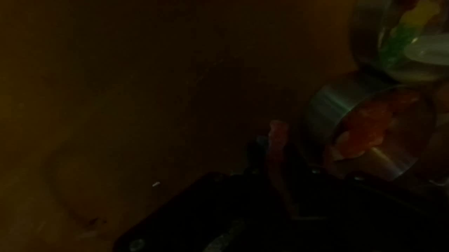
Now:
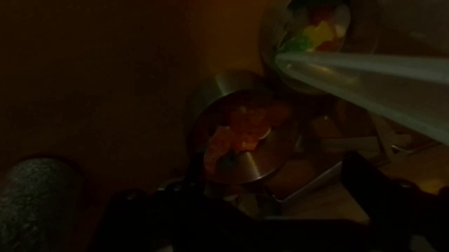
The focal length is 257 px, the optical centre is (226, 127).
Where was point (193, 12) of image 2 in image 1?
[318, 25]
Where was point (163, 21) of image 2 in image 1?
[292, 44]
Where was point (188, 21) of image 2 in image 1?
[314, 35]
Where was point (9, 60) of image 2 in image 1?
[175, 124]
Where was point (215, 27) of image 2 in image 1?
[341, 31]
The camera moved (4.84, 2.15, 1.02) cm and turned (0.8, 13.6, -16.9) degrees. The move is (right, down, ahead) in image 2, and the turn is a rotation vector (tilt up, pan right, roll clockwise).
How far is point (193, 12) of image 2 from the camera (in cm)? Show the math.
In image 1: (318, 25)
Lens distortion: small
With the camera's turn undone = (318, 25) rotated by (-0.8, -13.6, 16.9) degrees = (277, 56)
Parallax in x = 277 - 193 = 84 px
Pixels from centre = 277 - 226 = 51 px
Depth = (focal length * move right - pixels from centre * move ahead) / parallax = (257 * 4.84 - 51 * 1.02) / 84 = (1243.88 - 52.02) / 84 = 1191.86 / 84 = 14.2 cm
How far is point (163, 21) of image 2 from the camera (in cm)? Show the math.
In image 1: (292, 44)
Lens distortion: small
With the camera's turn undone = (292, 44) rotated by (-0.8, -13.6, 16.9) degrees = (250, 64)
Parallax in x = 250 - 163 = 87 px
Pixels from centre = 250 - 226 = 24 px
Depth = (focal length * move right - pixels from centre * move ahead) / parallax = (257 * 4.84 - 24 * 1.02) / 87 = (1243.88 - 24.48) / 87 = 1219.4 / 87 = 14.0 cm
